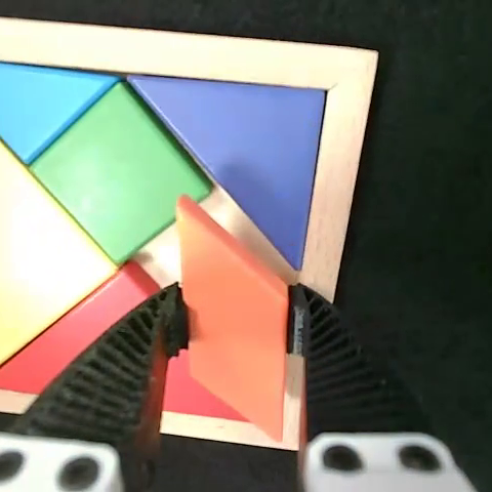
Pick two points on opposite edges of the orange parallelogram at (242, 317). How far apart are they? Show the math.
Real span ≈ 2.7 cm
Edges: (189, 321), (287, 315)
Span in the image = √((287 - 189)² + (321 - 315)²) = 98 px
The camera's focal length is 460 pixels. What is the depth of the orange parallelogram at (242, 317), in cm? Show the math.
Distance = focal length × real span / span in the image = 460 × 2.7 / 98 = 12.7 cm
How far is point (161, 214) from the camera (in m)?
0.131
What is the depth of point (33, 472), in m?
0.071
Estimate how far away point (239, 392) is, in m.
0.132
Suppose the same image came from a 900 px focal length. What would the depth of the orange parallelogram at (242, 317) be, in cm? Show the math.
Distance = focal length × real span / span in the image = 900 × 2.7 / 98 = 24.8 cm
